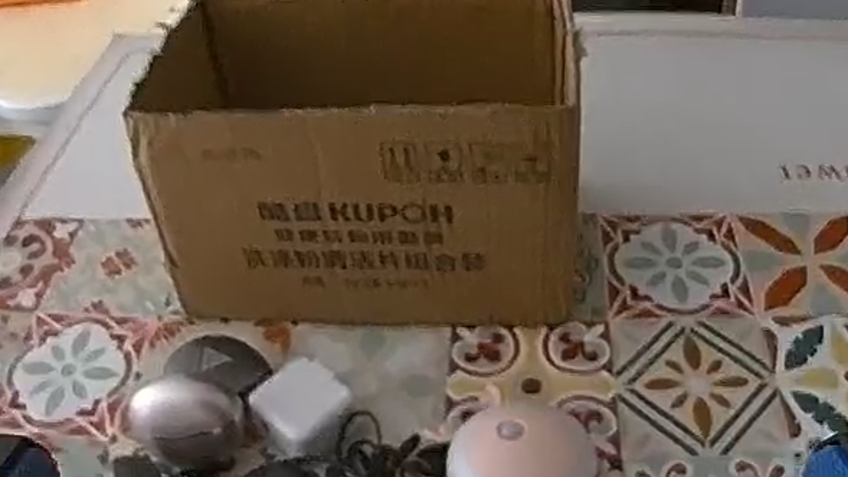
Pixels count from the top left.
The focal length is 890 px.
### For a product photo, which of the white cube charger or the open cardboard box near (369,156) would fit in the smaller light tent?
The white cube charger.

### Would the open cardboard box near (369,156) overhang the gripper less than the white cube charger does?
No.

